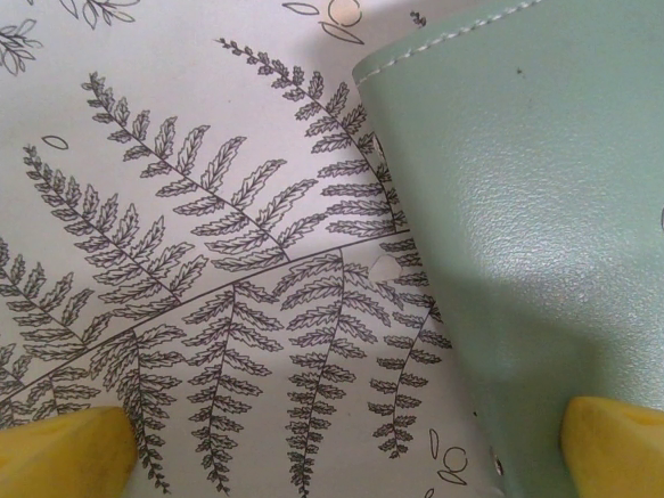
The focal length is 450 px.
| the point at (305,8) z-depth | 9.8 cm |
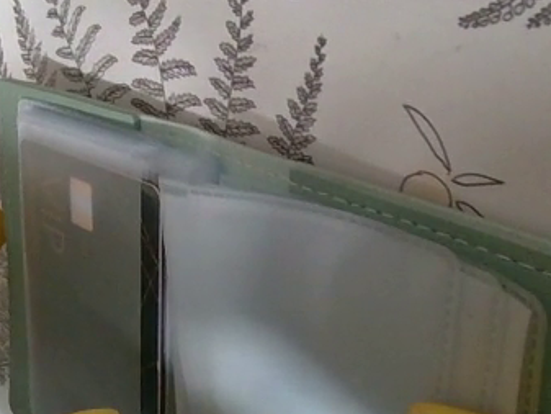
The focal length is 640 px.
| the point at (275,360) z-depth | 11.1 cm |
